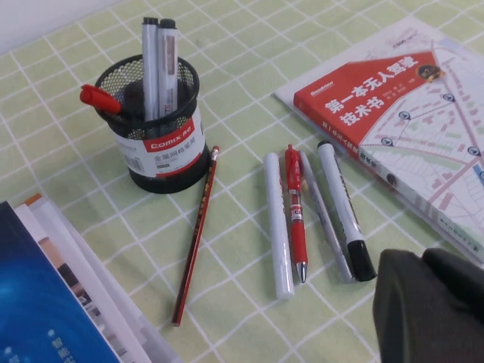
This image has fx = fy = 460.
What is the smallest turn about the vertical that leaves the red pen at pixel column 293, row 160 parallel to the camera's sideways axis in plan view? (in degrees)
90
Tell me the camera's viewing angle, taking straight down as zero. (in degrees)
37
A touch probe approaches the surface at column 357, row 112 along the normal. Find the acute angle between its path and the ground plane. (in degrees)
89
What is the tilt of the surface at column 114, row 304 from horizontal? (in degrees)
39
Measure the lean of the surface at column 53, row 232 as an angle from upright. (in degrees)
74
